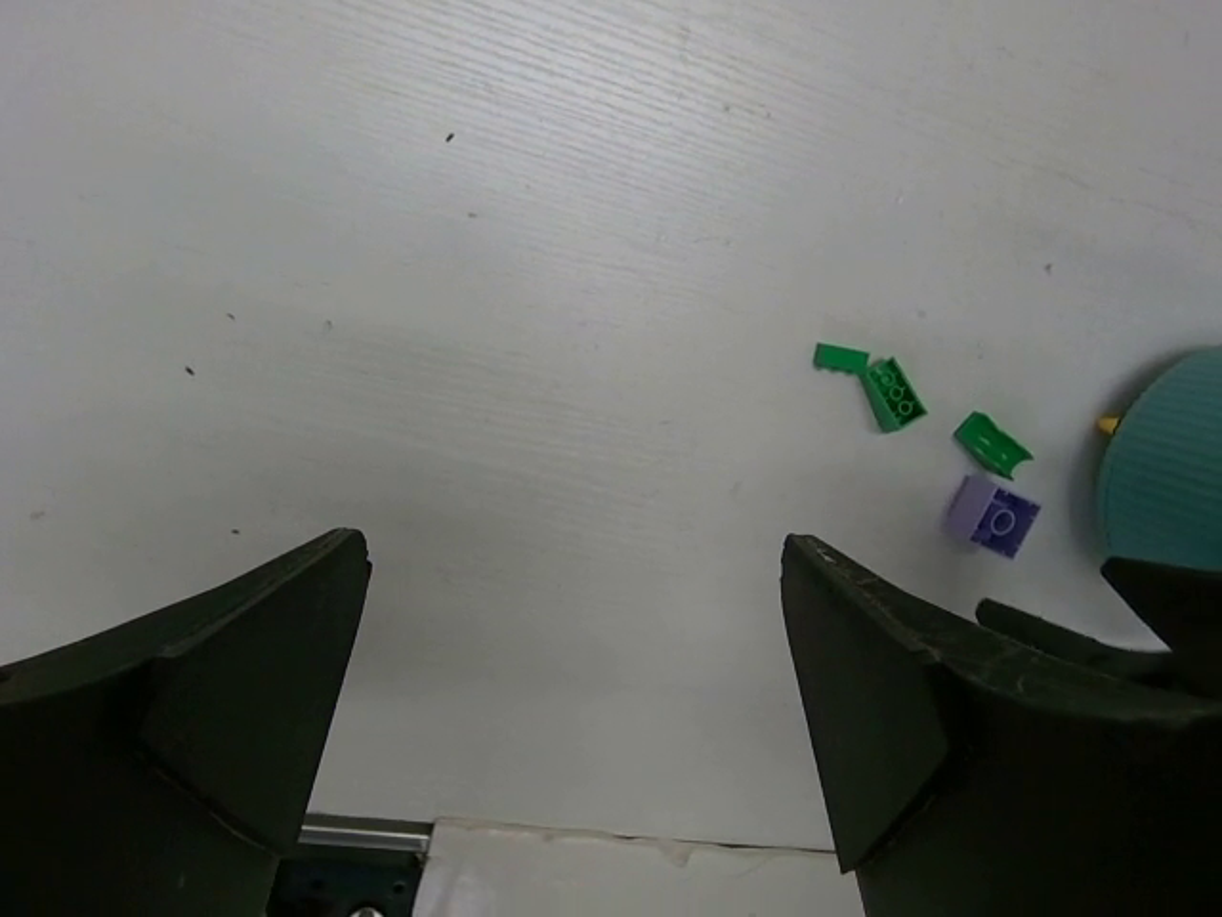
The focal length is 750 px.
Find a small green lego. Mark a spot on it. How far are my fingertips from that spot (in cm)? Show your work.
Where the fingertips would meet: pixel (569, 550), depth ≈ 14.9 cm
Small green lego: pixel (999, 453), depth ≈ 37.4 cm
Ahead = object depth − fingertip depth = 37.4 − 14.9 = 22.5 cm
Right of the fingertips ≈ 20.8 cm
Down from the fingertips ≈ -2.3 cm
Distance = √(ahead² + right² + down²) = √(22.5² + 20.8² + (-2.3)²) = 30.7 cm
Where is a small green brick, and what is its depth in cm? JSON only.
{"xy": [833, 358], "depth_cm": 34.9}
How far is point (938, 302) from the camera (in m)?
0.358
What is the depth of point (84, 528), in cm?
31.3
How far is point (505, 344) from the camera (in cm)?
32.5
